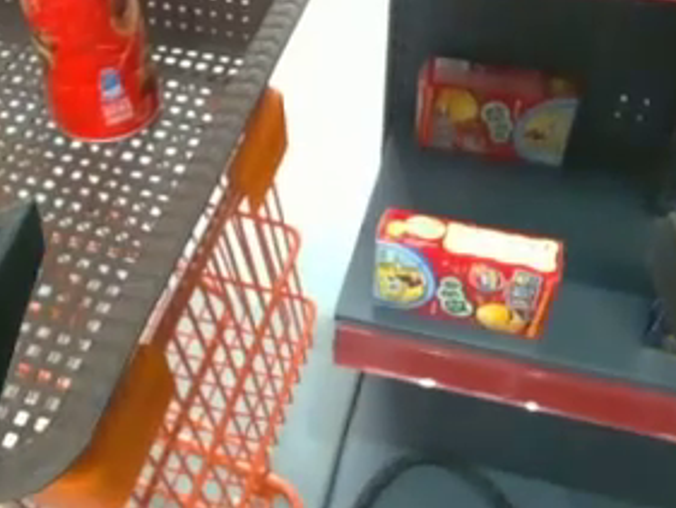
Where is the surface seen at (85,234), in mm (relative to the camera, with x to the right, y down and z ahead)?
(-131, -10, 404)

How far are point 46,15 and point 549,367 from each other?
48.4 centimetres

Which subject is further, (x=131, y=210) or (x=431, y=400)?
(x=431, y=400)

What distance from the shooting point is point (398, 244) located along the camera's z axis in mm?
642

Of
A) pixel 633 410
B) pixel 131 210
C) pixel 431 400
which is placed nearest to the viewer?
pixel 131 210

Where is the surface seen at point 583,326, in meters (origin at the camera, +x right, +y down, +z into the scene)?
(0.211, 0.063, 0.703)

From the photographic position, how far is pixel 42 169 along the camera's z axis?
43.3 cm

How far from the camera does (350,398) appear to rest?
103.8 cm

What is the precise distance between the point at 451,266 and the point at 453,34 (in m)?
0.223

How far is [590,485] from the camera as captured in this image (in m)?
0.962

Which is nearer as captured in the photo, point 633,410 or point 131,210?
point 131,210

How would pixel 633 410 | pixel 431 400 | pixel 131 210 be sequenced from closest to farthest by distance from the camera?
pixel 131 210 → pixel 633 410 → pixel 431 400

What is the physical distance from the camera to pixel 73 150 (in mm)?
440

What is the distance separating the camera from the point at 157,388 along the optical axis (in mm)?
362

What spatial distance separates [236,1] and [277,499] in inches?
25.44

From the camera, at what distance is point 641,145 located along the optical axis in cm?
77.3

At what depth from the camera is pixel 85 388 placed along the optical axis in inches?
10.78

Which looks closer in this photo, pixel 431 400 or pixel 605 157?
pixel 605 157

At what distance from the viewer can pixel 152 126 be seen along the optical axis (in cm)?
45.3

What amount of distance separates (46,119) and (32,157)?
3.2 cm

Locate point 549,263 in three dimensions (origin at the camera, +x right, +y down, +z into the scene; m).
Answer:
(0.163, 0.008, 0.629)

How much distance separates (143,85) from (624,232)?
0.500m
